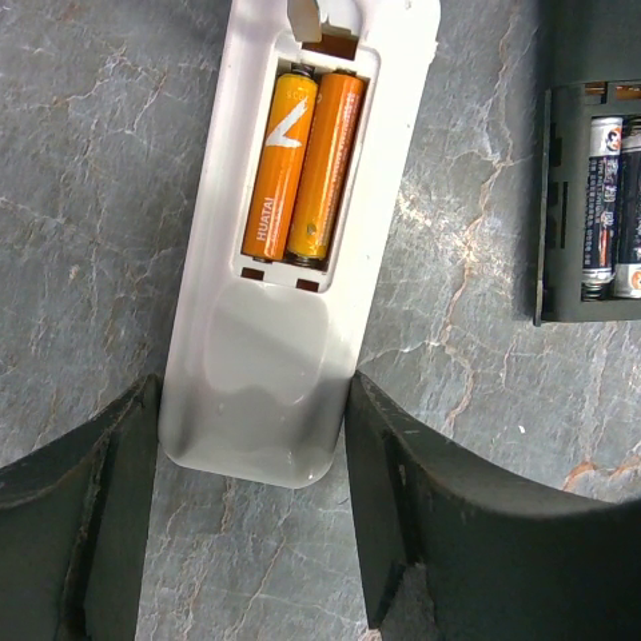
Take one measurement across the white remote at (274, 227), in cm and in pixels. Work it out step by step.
Real size ≈ 4.7 cm
Opposite edges: (194, 213), (384, 248)
Size in the image = √((384 - 194)² + (248 - 213)²) = 193 px
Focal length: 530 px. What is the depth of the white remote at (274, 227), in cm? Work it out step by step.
Depth = focal length · real size / size in the image = 530 · 4.7 / 193 = 12.9 cm
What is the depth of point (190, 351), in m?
0.132
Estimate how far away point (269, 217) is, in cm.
12.5
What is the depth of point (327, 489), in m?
0.157
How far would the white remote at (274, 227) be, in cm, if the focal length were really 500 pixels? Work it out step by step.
Depth = focal length · real size / size in the image = 500 · 4.7 / 193 = 12.2 cm
